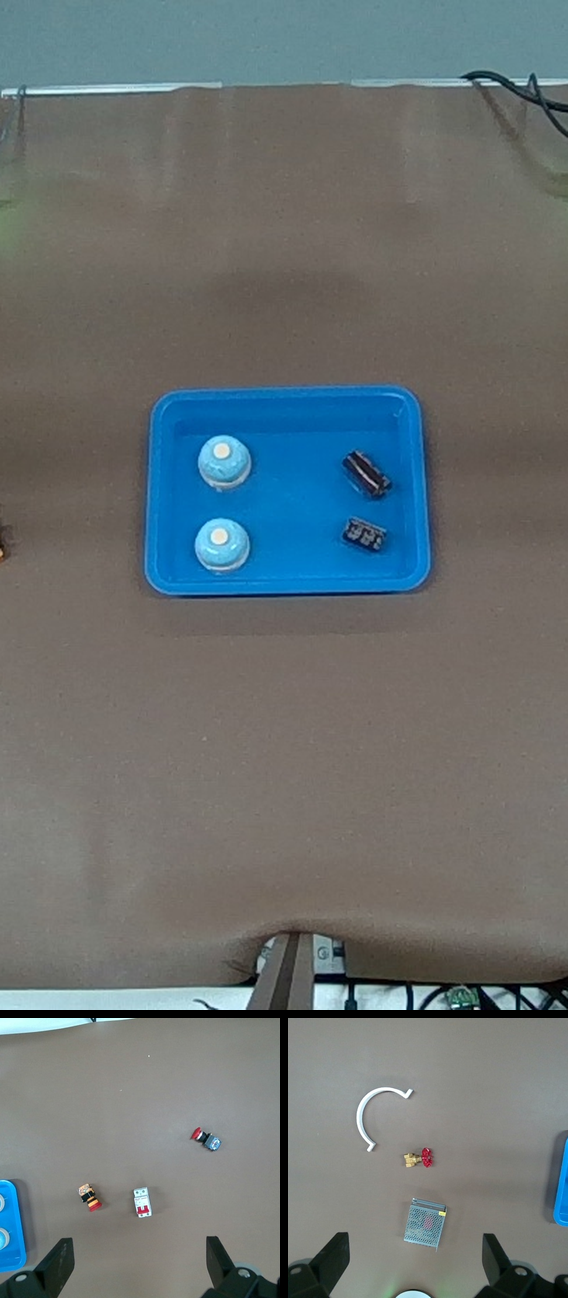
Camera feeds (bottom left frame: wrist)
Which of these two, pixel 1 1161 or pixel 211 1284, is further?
pixel 1 1161

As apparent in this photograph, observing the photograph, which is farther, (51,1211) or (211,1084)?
(51,1211)

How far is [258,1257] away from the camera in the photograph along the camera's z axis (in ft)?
2.083

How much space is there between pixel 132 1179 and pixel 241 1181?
0.315 meters

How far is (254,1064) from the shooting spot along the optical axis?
0.626 m

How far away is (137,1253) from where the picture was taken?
26.11 inches

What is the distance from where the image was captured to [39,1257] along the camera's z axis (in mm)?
687

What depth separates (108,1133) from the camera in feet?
2.180

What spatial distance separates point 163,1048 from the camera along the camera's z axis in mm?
646

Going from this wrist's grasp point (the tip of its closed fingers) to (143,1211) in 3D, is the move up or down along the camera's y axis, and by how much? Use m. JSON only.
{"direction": "down", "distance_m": 0.078}

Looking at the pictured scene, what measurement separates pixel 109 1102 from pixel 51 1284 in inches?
23.22

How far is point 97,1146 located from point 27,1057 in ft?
1.093

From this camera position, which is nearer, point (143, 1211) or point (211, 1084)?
point (143, 1211)

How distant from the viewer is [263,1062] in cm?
62.3

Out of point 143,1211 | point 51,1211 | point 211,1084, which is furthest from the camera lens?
point 51,1211

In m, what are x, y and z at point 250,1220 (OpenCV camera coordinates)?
(0.322, 0.181, 0.635)

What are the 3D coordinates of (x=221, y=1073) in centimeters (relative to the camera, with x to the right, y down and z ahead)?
(23.4, -24.3, 63.4)

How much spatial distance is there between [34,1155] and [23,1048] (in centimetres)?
31.2

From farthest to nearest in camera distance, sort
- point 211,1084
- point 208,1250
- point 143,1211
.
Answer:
point 211,1084
point 143,1211
point 208,1250

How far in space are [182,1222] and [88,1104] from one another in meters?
0.437

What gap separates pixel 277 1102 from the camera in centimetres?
62.2

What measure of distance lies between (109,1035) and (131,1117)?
0.248m

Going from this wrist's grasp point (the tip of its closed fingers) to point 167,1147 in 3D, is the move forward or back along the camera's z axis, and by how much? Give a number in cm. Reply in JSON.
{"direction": "forward", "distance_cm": 48.7}

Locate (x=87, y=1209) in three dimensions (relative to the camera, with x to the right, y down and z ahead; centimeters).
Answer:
(-15.2, 15.2, 67.3)

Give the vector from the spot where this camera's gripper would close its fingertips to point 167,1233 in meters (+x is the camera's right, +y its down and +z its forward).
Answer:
(0.080, 0.159, 0.491)

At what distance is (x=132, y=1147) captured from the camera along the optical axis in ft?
2.163

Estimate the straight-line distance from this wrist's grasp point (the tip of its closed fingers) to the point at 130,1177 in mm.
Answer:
498
